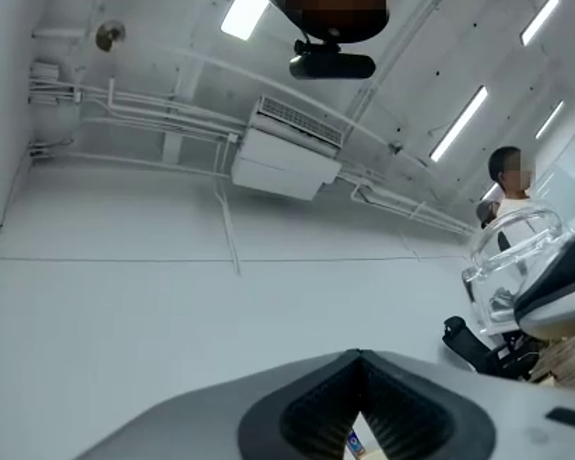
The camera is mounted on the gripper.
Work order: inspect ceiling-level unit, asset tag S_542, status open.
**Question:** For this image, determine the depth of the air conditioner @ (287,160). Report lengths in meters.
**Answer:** 1.85

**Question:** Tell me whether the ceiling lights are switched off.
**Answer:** No, they are lit.

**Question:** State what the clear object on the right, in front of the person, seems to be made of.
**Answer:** It seems to be made of transparent plastic.

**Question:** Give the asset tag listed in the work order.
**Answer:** The asset tag is S_542.

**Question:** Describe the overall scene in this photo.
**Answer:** The view looks up at a tall white wall and a pale ceiling with exposed pipes, bright rectangular lights and a boxy white unit mounted up high. Dark gripper parts fill the bottom edge, and a dark device hangs into view at the top. On the right are a person with short dark hair, a clear plastic-looking object and some black equipment.

